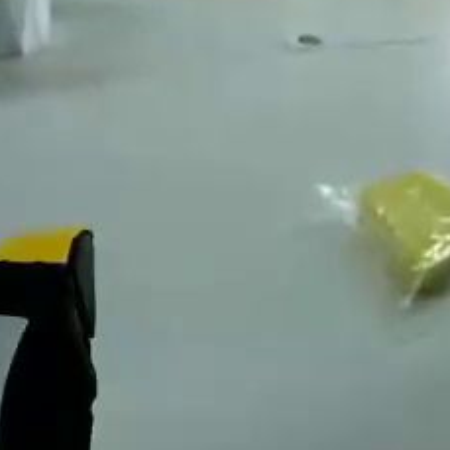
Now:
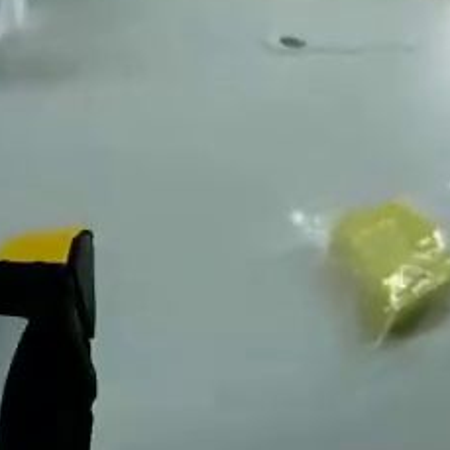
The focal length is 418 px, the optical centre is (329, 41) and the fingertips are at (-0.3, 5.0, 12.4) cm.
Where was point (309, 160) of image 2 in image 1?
[332, 143]
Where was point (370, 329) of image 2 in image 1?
[399, 291]
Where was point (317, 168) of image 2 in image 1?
[340, 149]
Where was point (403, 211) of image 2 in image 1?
[427, 180]
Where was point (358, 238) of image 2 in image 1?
[384, 206]
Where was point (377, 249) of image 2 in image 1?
[403, 216]
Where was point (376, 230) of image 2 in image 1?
[401, 199]
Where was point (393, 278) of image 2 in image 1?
[420, 243]
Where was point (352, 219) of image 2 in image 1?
[378, 188]
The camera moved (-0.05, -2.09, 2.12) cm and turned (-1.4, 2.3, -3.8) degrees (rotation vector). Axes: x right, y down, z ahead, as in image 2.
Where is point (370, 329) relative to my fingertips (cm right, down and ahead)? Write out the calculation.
In image 1: (399, 291)
Lens distortion: too large to triangulate
Depth by eye ≈ 22.0 cm
Right of the camera ≈ 2.6 cm
Down from the camera ≈ 18.4 cm
From the fingertips = (right, down, depth) - fingertips = (2.6, 18.4, 22.0) - (-0.3, 5.0, 12.4) = (2.9, 13.4, 9.6) cm
Between the fingers? no
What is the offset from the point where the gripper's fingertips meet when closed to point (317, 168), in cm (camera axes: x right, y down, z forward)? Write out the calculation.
In image 1: (340, 149)
Lens distortion: small
With the camera's turn undone = (340, 149) rotated by (1.4, -2.3, 3.8) degrees = (316, 138)
Parallax in y = 138 - 168 = -30 px
Pixels from centre = 138 - 41 = 97 px
Depth = (focal length · move down - pixels from centre · move ahead) / parallax = (418 · (-2.09) - 97 · 2.12) / (-30) = (-873.62 - 205.64) / (-30) = -1079.26 / (-30) = 36.0 cm
Right of the camera ≈ -1.1 cm
Down from the camera ≈ 11.2 cm
From the fingertips = (right, down, depth) - fingertips = (-1.1, 11.2, 36.0) - (-0.3, 5.0, 12.4) = (-0.8, 6.2, 23.6) cm
Between the fingers? no
